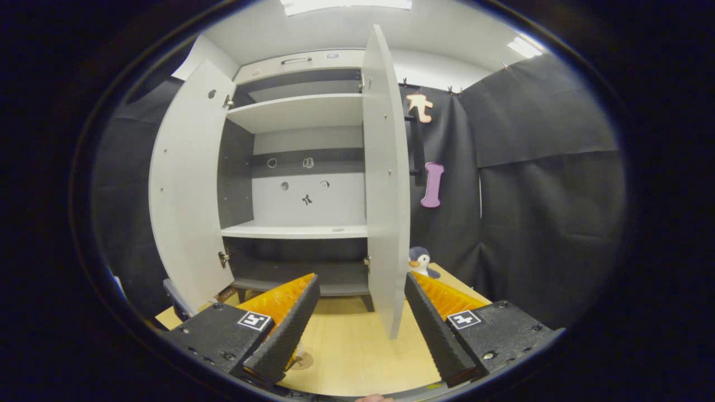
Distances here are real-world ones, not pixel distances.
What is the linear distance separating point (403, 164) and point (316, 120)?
54.6cm

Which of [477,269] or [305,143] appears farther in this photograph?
[477,269]

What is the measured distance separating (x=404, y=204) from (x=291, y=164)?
2.030 feet

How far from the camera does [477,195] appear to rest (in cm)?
102.6

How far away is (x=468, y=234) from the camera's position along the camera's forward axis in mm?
1053

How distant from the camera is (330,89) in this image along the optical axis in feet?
1.88

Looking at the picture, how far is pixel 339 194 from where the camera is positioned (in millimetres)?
730

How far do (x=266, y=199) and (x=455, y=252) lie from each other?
1.20 meters

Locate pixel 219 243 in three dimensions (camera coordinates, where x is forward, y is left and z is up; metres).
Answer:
(0.433, 0.440, -0.137)

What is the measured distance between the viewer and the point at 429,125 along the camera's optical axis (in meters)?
1.02

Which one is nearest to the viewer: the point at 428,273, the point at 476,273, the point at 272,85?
the point at 272,85

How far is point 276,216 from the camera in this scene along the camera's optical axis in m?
0.72

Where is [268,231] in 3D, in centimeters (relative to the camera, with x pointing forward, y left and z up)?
(49.4, 27.3, -9.1)

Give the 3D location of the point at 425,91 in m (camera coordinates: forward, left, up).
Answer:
(1.006, -0.501, 0.957)

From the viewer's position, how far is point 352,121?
0.64m

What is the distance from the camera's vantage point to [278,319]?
0.08m

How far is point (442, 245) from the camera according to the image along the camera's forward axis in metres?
1.07

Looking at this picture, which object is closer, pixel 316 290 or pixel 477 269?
pixel 316 290

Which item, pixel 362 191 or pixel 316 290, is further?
pixel 362 191

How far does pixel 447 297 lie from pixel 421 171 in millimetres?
203

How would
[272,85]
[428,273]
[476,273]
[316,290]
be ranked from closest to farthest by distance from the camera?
[316,290]
[272,85]
[428,273]
[476,273]

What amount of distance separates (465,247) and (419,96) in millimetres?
1264

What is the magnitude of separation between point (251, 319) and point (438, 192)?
114.4 centimetres
